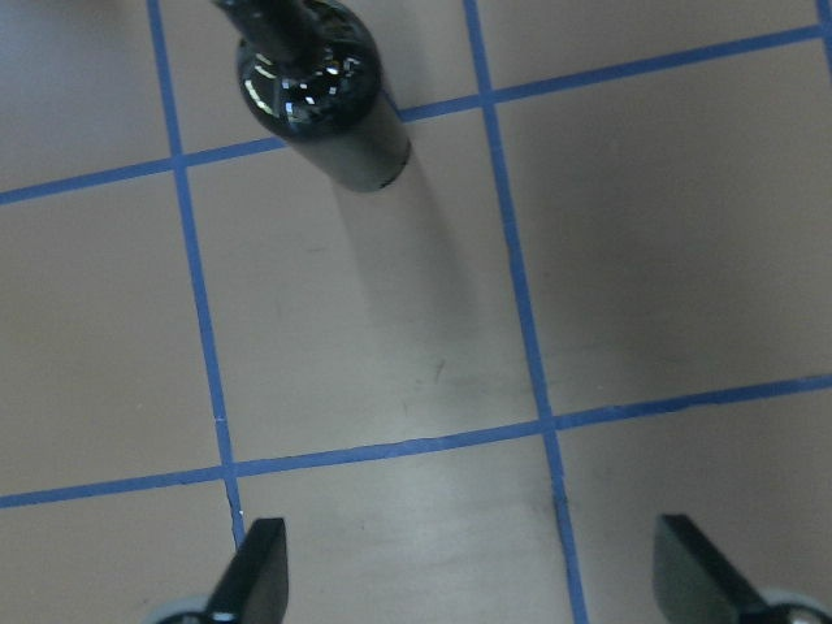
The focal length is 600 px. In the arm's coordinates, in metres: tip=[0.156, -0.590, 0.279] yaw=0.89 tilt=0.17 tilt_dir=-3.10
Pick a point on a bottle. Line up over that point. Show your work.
Bottle: pixel (307, 55)
Going straight down, the gripper lands at: (480, 400)
Error right in the image ~ -0.068 m
Error up in the image ~ 0.170 m
Image right, in the arm's axes = (cos(yaw), sin(yaw)) = (cos(0.89), sin(0.89)) = (0.629, 0.777)
Image up, in the arm's axes = (-sin(yaw), cos(yaw)) = (-0.777, 0.629)
Move = error right * image right + error up * image up = -0.068 * (0.629, 0.777) + 0.170 * (-0.777, 0.629) = (-0.175, 0.054) m
New position = tip + move = (0.156, -0.590) + (-0.175, 0.054) = (-0.019, -0.536) m
Distance to move = sqrt((-0.175)**2 + 0.054**2) = 0.183 m
Lined up already (within 0.02 m)? 0.183 >= 0.02, so no
